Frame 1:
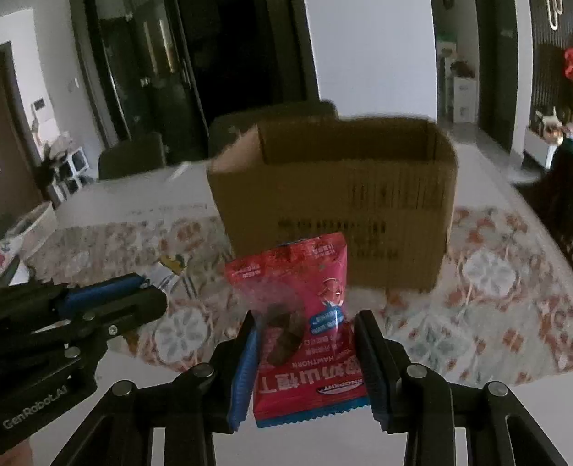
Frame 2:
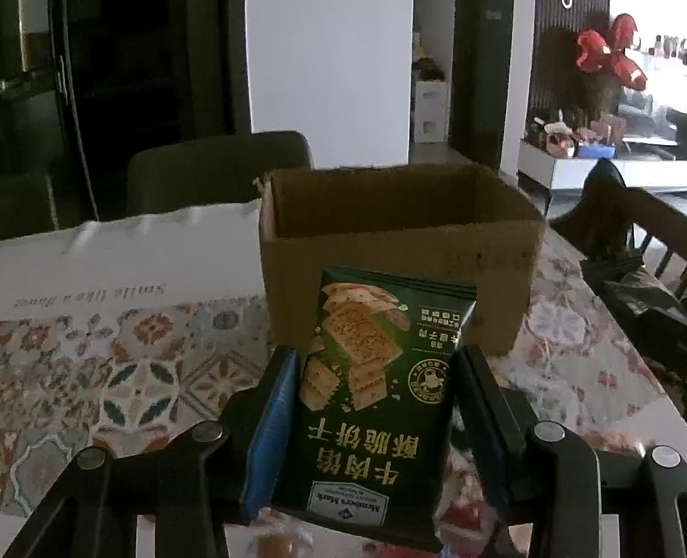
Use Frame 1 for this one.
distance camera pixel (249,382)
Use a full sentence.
The z-distance from the camera to pixel (249,382) is 8.5 cm.
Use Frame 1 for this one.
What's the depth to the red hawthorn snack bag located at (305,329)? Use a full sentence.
The distance between the lens and the red hawthorn snack bag located at (305,329) is 10.3 cm.
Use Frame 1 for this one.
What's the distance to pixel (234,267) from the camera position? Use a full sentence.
Measured from the camera, pixel (234,267) is 12.4 cm away.
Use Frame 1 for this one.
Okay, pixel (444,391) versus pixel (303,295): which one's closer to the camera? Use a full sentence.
In the comparison between pixel (444,391) and pixel (303,295), the closer to the camera is pixel (444,391).
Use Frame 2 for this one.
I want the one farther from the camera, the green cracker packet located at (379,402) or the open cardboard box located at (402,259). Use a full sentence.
Between the green cracker packet located at (379,402) and the open cardboard box located at (402,259), the more distant from the lens is the open cardboard box.
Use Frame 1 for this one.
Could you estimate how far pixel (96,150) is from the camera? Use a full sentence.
Measured from the camera, pixel (96,150) is 172.3 cm away.
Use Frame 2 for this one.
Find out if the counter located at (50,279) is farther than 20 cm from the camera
yes
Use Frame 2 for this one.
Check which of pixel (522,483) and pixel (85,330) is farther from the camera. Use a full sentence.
Ranking pixel (522,483) and pixel (85,330) by depth, the farther comes out as pixel (85,330).
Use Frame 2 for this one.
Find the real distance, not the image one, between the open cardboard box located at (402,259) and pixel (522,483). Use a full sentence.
Between the open cardboard box located at (402,259) and pixel (522,483), the distance is 24.2 cm.
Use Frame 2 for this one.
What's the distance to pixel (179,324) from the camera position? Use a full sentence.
The camera depth at pixel (179,324) is 44.1 cm.
